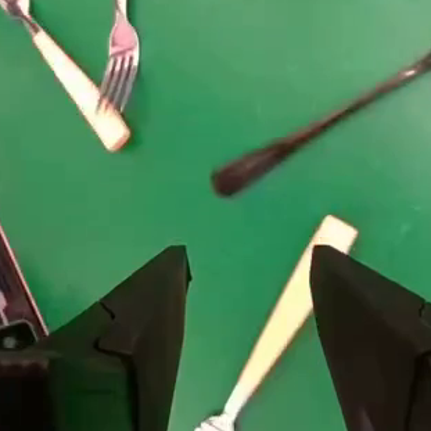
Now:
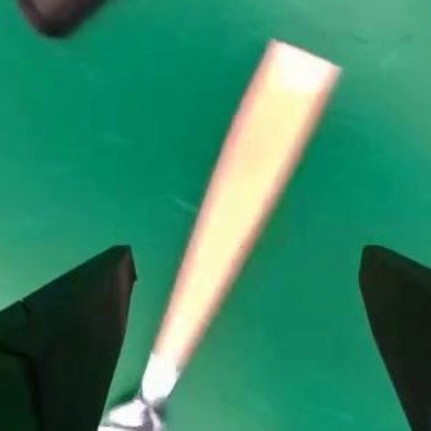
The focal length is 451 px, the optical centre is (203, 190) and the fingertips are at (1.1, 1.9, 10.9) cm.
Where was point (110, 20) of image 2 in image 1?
[253, 193]
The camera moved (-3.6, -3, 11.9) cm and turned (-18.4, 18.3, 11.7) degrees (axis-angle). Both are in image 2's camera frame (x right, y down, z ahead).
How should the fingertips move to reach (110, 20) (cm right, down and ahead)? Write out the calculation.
Match in image 1: (253, 193)
Lens distortion: small
With the camera's turn undone = (253, 193) rotated by (18.4, -18.3, -11.7) degrees = (90, 46)
Shift in y = 46 − 20 = 26 px
Pixels from centre = 46 − 190 = -144 px
Depth = (focal length × move down − pixels from centre × move ahead) ÷ shift = (451 × (-3) − (-144) × 11.9) ÷ 26 = (-1353 − (-1713.6)) ÷ 26 = 360.6 ÷ 26 = 13.9 cm
Right of the camera = (x − centre x) × depth ÷ focal length = (110 − 203) × 13.9 ÷ 451 = -2.9 cm
Down from the camera = (y − centre y) × depth ÷ focal length = (20 − 190) × 13.9 ÷ 451 = -5.2 cm
From the fingertips = (right, down, depth) − fingertips = (-2.9, -5.2, 13.9) − (1.1, 1.9, 10.9) = (-4.0, -7.1, 3.0) cm
Between the fingers? no
